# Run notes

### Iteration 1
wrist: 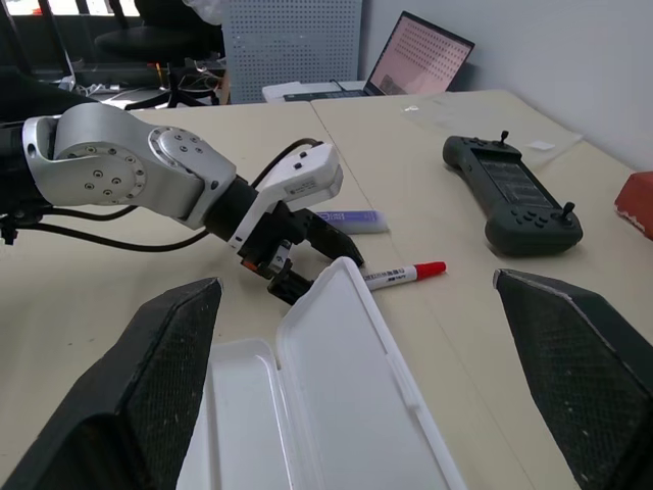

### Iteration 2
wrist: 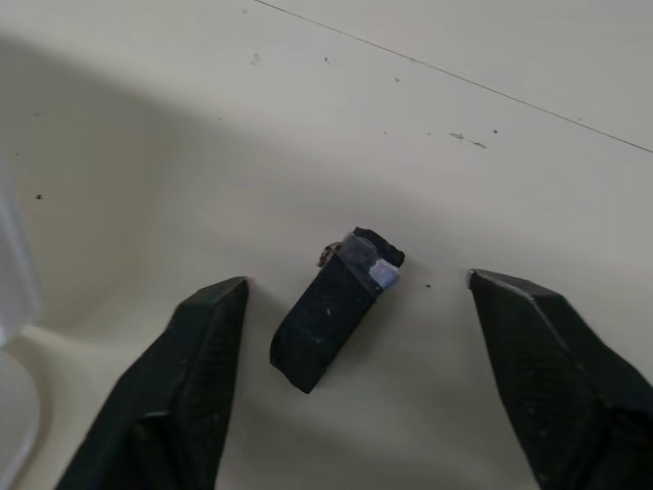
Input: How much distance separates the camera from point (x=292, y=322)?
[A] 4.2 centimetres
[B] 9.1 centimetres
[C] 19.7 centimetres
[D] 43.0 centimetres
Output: [B] 9.1 centimetres
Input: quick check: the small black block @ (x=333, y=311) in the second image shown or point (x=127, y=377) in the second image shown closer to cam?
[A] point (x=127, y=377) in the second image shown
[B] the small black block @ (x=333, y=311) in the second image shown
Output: [A] point (x=127, y=377) in the second image shown
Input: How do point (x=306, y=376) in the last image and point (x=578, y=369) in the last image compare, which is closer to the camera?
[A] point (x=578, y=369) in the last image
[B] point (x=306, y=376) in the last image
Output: [A] point (x=578, y=369) in the last image
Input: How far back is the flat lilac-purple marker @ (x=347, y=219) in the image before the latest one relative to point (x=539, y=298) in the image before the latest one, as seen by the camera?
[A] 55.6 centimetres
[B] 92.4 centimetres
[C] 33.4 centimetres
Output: [C] 33.4 centimetres
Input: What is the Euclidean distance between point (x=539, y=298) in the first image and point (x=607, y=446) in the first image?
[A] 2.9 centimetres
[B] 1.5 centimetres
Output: [A] 2.9 centimetres
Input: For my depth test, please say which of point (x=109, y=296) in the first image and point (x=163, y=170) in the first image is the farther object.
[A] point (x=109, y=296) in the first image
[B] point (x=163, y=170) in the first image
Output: [A] point (x=109, y=296) in the first image
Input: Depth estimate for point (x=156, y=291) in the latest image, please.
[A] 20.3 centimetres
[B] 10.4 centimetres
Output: [B] 10.4 centimetres
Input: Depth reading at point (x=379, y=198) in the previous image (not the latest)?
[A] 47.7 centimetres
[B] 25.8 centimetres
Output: [A] 47.7 centimetres
